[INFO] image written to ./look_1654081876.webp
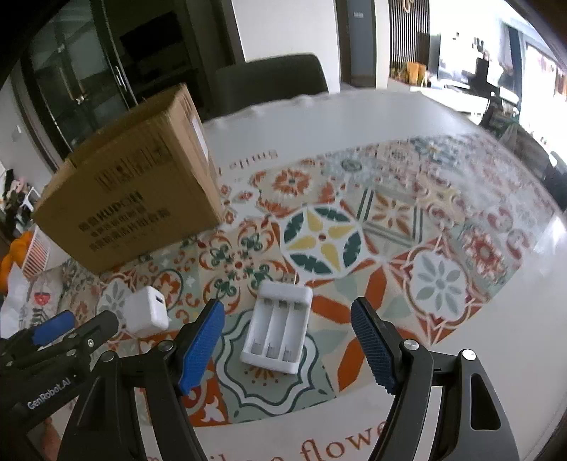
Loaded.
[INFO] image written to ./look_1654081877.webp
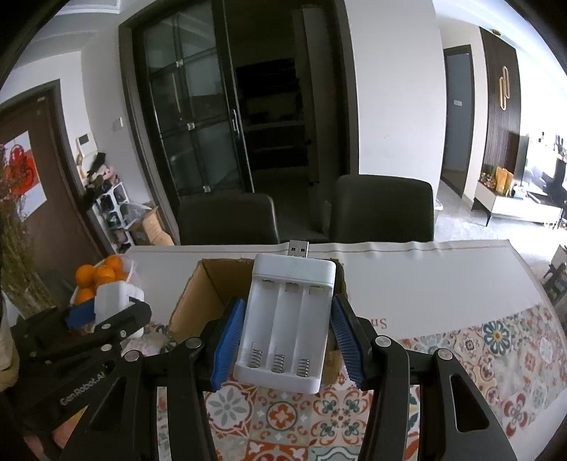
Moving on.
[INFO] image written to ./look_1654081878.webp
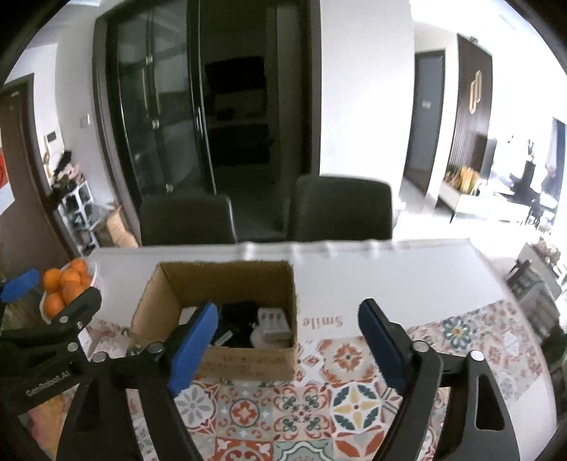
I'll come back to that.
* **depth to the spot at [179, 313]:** 388mm
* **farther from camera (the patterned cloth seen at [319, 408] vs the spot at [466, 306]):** the spot at [466, 306]
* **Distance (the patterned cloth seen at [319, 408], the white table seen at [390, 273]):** 368mm
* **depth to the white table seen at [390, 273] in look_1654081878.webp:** 511mm
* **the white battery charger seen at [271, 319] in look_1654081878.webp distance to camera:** 374mm
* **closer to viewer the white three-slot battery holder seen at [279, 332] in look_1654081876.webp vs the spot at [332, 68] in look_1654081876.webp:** the white three-slot battery holder seen at [279, 332] in look_1654081876.webp
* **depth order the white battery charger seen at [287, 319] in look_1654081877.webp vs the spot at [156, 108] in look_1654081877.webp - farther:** the spot at [156, 108] in look_1654081877.webp
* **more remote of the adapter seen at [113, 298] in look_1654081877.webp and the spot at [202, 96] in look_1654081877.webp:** the spot at [202, 96] in look_1654081877.webp
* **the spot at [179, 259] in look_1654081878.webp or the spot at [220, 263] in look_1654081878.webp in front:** the spot at [220, 263] in look_1654081878.webp
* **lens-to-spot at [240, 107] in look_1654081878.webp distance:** 2532mm
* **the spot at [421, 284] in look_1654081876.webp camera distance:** 182mm
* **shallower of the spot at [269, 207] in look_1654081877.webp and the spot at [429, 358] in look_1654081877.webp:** the spot at [429, 358] in look_1654081877.webp
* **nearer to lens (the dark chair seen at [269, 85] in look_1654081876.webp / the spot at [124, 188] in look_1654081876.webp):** the spot at [124, 188] in look_1654081876.webp
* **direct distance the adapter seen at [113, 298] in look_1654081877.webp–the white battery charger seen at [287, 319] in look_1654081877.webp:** 133mm
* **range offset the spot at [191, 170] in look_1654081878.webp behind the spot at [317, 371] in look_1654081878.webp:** 1062mm
